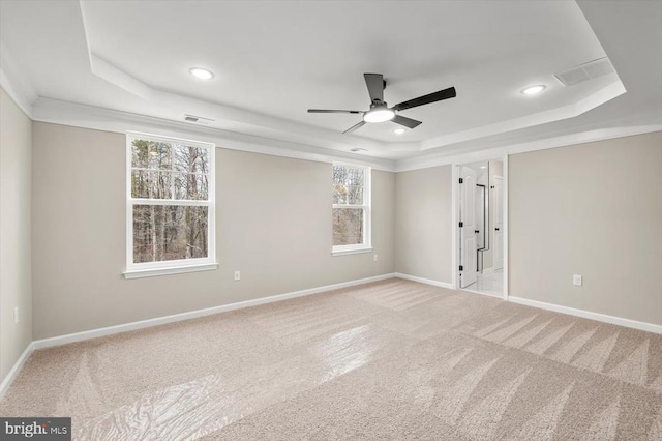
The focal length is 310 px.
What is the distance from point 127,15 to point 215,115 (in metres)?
1.59

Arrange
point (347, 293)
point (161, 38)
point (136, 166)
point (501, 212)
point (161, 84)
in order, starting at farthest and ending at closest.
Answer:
1. point (501, 212)
2. point (347, 293)
3. point (136, 166)
4. point (161, 84)
5. point (161, 38)

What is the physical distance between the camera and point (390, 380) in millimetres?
2424

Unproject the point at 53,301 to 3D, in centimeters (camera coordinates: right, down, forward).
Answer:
(-273, 80, 305)

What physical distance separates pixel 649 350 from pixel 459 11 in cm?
352

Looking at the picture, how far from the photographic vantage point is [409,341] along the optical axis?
10.5ft

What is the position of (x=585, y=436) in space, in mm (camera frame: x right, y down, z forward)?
(1488, 1259, 1813)

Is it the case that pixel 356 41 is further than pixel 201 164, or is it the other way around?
pixel 201 164

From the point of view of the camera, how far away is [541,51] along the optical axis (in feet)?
7.66

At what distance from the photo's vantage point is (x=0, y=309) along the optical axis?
7.43 feet

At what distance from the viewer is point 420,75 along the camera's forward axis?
9.00ft

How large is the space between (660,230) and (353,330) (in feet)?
11.7

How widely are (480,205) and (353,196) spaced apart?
3.04 m

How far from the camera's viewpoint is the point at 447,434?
6.01 feet

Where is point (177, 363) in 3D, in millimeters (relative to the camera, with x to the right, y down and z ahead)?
(-1336, 1246, 2703)

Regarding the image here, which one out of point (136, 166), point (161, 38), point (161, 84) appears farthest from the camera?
point (136, 166)

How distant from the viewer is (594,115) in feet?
11.1

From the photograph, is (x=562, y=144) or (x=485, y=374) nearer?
(x=485, y=374)

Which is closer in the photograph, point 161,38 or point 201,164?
point 161,38

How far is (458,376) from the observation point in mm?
2477

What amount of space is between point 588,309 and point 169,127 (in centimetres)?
560

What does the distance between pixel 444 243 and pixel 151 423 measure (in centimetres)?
484

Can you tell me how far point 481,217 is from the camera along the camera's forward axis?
6.85 m
